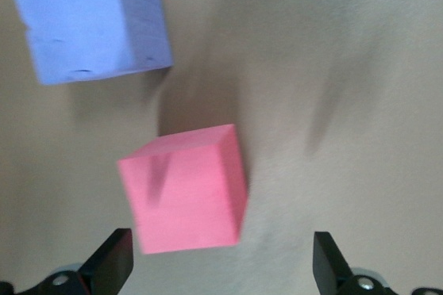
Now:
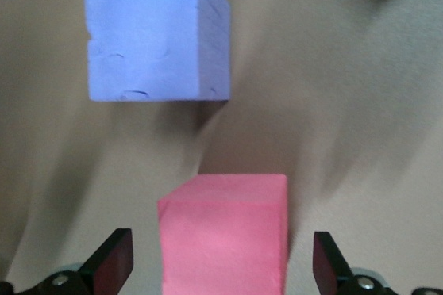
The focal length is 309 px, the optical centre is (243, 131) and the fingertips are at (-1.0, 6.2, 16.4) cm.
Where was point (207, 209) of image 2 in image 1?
[163, 161]
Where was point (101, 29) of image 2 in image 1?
[35, 19]
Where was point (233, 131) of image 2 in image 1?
[181, 92]
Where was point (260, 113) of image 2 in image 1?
[201, 73]
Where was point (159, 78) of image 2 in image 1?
[97, 55]
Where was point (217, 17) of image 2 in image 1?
out of view
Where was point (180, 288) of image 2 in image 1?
[152, 228]
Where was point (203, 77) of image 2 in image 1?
[137, 48]
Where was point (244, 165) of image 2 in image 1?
[197, 121]
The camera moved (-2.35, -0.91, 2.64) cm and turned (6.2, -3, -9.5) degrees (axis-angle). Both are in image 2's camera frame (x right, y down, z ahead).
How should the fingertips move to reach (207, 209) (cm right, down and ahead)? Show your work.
Match in image 1: (163, 161)
Lens distortion: small
Corrected for the turn = (163, 161) rotated by (-6.2, 3, 9.5) degrees = (172, 182)
Parallax in x = 172 - 207 = -35 px
Pixels from centre = 172 - 243 = -71 px
Depth = (focal length * move right - pixels from centre * move ahead) / parallax = (309 * (-2.35) - (-71) * 2.64) / (-35) = (-726.15 - (-187.44)) / (-35) = -538.71 / (-35) = 15.4 cm
Right of the camera = (x - centre x) * depth / focal length = (207 - 243) * 15.4 / 309 = -1.8 cm
Down from the camera = (y - centre y) * depth / focal length = (209 - 131) * 15.4 / 309 = 3.9 cm
From the fingertips = (right, down, depth) - fingertips = (-1.8, 3.9, 15.4) - (-1.0, 6.2, 16.4) = (-0.8, -2.3, -1.0) cm
If I closed now, would that point be between the fingertips? no
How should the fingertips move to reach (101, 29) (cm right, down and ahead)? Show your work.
Match in image 1: (35, 19)
Lens distortion: small, but the point shifts too little to triangulate reliably
Depth by eye ≈ 15.1 cm
Right of the camera = (x - centre x) * depth / focal length = (101 - 243) * 15.1 / 309 = -6.9 cm
Down from the camera = (y - centre y) * depth / focal length = (29 - 131) * 15.1 / 309 = -5.0 cm
From the fingertips = (right, down, depth) - fingertips = (-6.9, -5.0, 15.1) - (-1.0, 6.2, 16.4) = (-5.9, -11.2, -1.3) cm
If I closed now, would that point be between the fingertips? no
